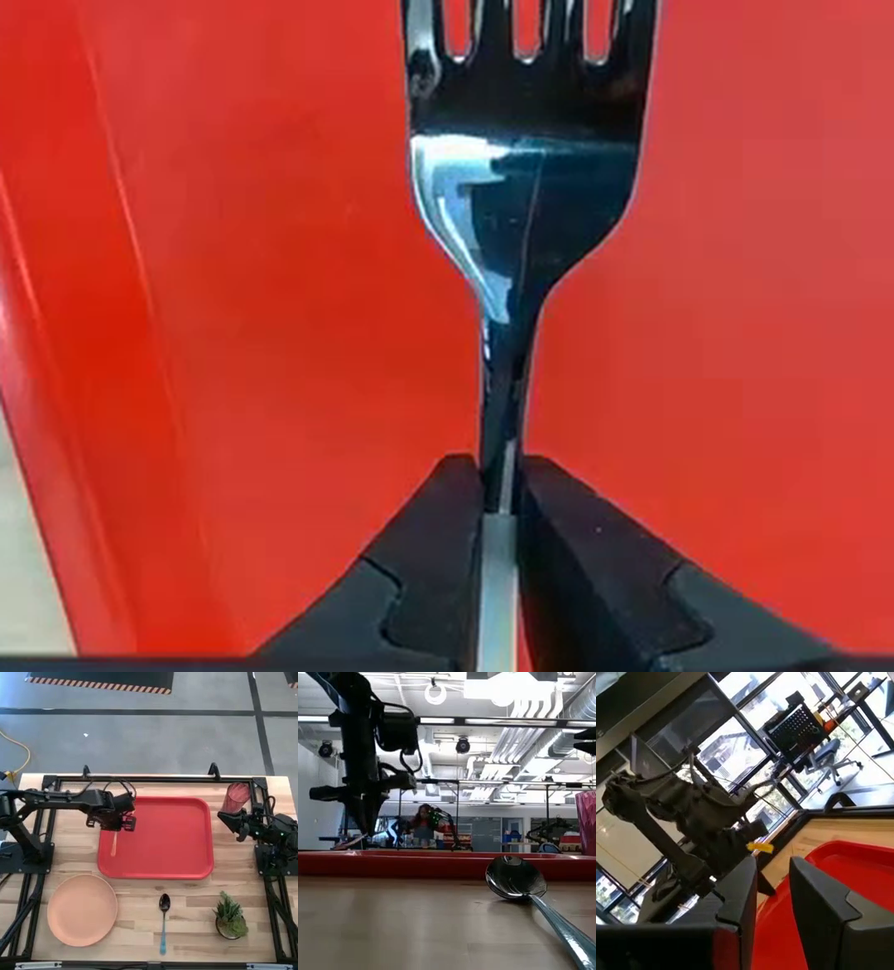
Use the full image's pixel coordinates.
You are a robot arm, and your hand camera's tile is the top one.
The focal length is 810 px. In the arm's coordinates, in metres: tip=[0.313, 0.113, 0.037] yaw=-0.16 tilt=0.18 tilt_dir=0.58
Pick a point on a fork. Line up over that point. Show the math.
Fork: pixel (514, 175)
Where the gripper would land: (450, 398)
Gap right in the picture ≈ -0.001 m
Gap up in the picture ≈ 0.042 m
Picture right, in the arm's axes = (cos(yaw), sin(yaw)) = (cos(-0.16), sin(-0.16)) = (0.987, -0.159)
Picture up, in the arm's axes = (-sin(yaw), cos(yaw)) = (0.159, 0.987)
Move = gap right × picture right + gap up × picture up = -0.001 × (0.987, -0.159) + 0.042 × (0.159, 0.987) = (0.006, 0.042) m
Target = tip + move = (0.313, 0.113) + (0.006, 0.042) = (0.319, 0.155) m
Length of the move = √(0.006² + 0.042²) = 0.042 m
Already lined up (within 0.02 m)? 0.042 ≥ 0.02, so no
